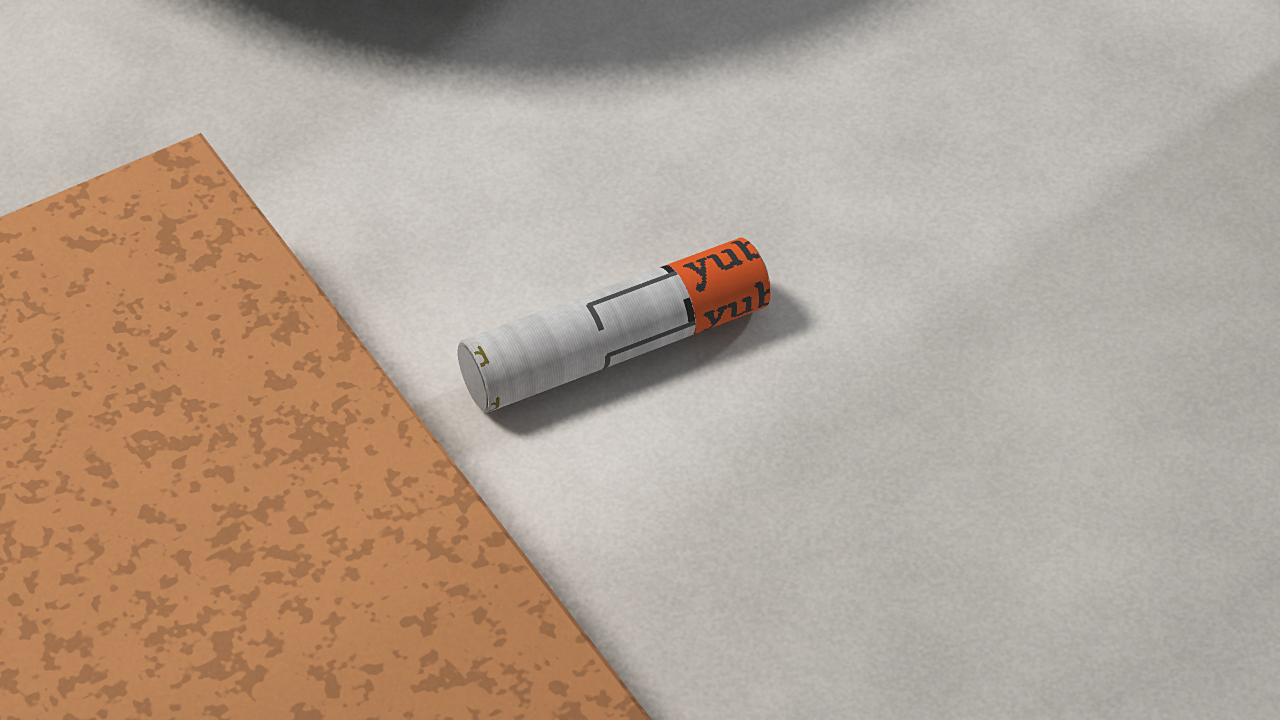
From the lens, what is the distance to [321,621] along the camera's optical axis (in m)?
0.352

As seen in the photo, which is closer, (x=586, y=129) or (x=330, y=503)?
(x=330, y=503)

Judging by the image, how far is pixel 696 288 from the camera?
1.323 ft

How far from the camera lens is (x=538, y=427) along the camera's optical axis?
0.399 metres

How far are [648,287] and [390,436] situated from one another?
0.163 ft

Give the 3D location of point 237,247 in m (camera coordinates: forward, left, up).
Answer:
(0.392, 0.054, 0.015)

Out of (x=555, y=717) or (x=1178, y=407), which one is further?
(x=1178, y=407)

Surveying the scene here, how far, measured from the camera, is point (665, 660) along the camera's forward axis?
374mm

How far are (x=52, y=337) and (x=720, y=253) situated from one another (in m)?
0.093

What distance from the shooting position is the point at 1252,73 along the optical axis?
0.447 metres

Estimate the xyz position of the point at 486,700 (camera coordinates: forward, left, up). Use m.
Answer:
(0.344, 0.018, -0.040)

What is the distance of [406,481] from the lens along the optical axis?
0.366 metres

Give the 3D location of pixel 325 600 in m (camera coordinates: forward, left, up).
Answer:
(0.354, 0.038, -0.029)

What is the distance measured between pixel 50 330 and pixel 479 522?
65mm

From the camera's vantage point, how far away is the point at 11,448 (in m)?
0.369

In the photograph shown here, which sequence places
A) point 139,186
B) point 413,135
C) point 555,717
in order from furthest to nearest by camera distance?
point 413,135
point 139,186
point 555,717

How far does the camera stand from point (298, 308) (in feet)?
1.262

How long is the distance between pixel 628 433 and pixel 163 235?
0.225 ft

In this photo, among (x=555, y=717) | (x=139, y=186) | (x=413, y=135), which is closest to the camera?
(x=555, y=717)

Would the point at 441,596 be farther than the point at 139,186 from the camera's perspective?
No

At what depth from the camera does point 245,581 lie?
0.355m

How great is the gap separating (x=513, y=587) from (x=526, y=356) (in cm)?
4.9
